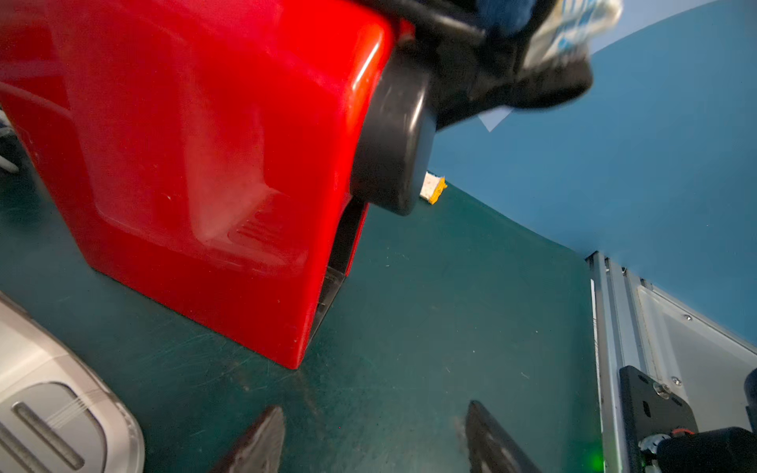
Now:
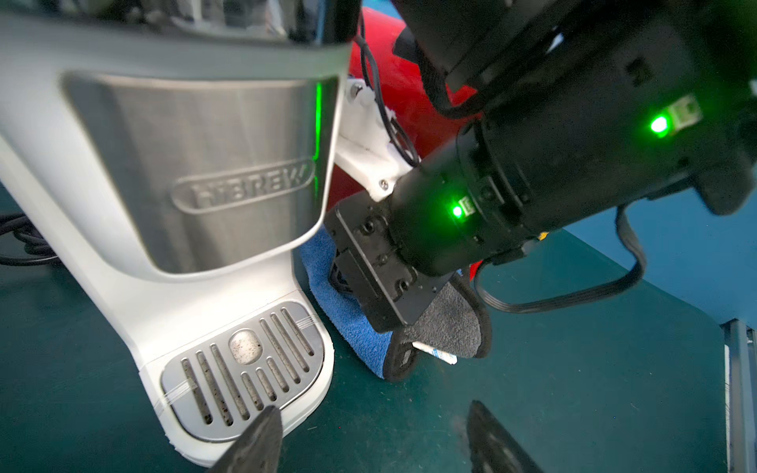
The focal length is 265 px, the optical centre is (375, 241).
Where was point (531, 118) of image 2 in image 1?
moved
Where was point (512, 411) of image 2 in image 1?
[405, 445]
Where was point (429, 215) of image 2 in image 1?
moved
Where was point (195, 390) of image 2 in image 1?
out of view
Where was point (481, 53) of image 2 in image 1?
moved
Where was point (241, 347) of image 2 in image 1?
out of view
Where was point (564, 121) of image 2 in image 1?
out of view
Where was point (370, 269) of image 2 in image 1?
moved
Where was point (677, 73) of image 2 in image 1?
out of view
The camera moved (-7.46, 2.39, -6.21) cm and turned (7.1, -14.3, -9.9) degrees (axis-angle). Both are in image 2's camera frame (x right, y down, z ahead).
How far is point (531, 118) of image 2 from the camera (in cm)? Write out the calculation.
Same point in image 1: it moved, so can't triangulate
Depth ≈ 8.5 cm
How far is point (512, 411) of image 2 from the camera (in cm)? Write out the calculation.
Same point in image 1: (405, 445)
Lens distortion: small, but non-square pixels can throw off triangulation
Depth ≈ 21.4 cm
